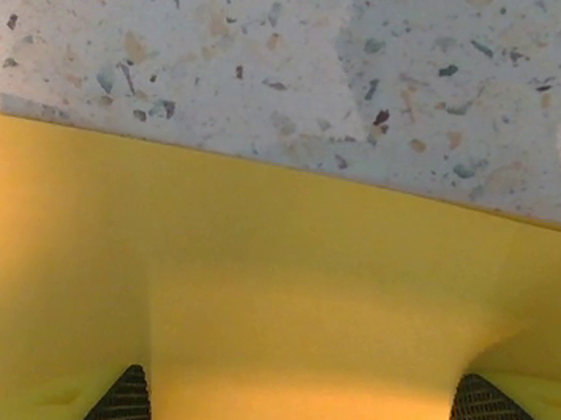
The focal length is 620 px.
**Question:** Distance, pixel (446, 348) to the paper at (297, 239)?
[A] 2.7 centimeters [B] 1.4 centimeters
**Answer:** [A] 2.7 centimeters

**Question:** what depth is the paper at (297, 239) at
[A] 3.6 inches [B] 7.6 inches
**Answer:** [A] 3.6 inches

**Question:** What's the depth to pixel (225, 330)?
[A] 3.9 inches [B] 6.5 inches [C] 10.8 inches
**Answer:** [A] 3.9 inches

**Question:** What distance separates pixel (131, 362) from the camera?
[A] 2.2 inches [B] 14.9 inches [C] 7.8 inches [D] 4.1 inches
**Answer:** [D] 4.1 inches

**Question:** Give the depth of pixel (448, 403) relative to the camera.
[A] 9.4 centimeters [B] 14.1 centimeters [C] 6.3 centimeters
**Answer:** [A] 9.4 centimeters

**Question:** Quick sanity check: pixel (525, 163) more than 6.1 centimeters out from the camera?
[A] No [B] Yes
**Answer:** [B] Yes

